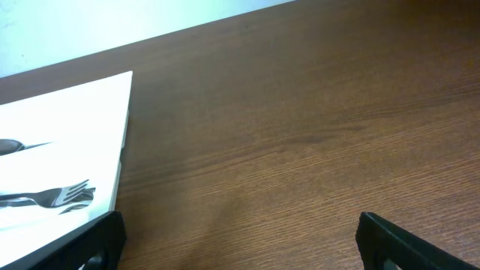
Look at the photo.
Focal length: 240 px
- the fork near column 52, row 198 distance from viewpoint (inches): 11.1
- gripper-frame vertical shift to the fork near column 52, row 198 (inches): down 4.5
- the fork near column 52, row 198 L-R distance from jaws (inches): left 8.6
